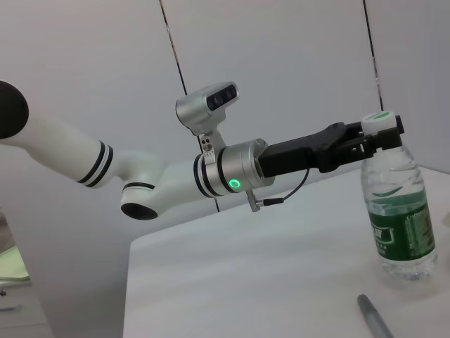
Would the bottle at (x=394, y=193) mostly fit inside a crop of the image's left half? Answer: No
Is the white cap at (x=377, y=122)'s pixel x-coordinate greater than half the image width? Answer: Yes
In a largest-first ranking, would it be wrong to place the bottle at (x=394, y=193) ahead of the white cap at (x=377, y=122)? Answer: No
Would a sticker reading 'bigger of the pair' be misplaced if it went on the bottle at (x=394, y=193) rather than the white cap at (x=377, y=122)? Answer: No
